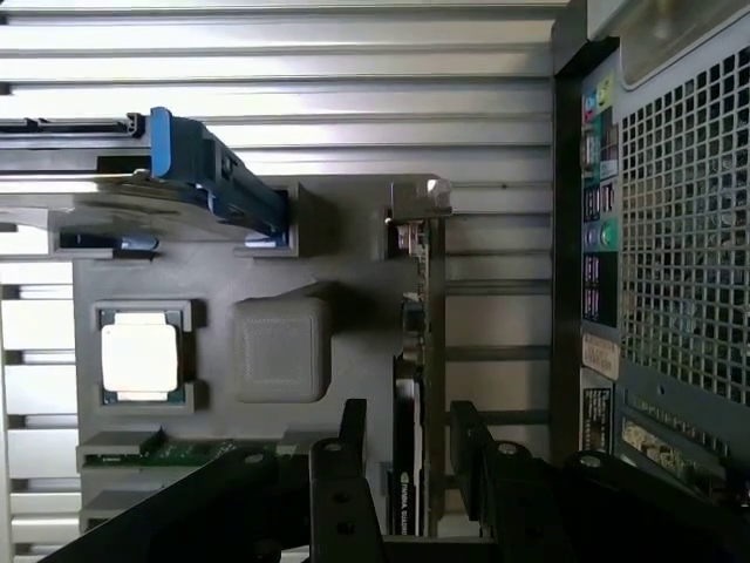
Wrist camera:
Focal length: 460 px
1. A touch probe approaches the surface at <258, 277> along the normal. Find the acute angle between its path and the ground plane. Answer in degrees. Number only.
89
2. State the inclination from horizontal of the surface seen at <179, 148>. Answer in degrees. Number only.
77
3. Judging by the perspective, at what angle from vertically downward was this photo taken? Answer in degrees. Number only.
2
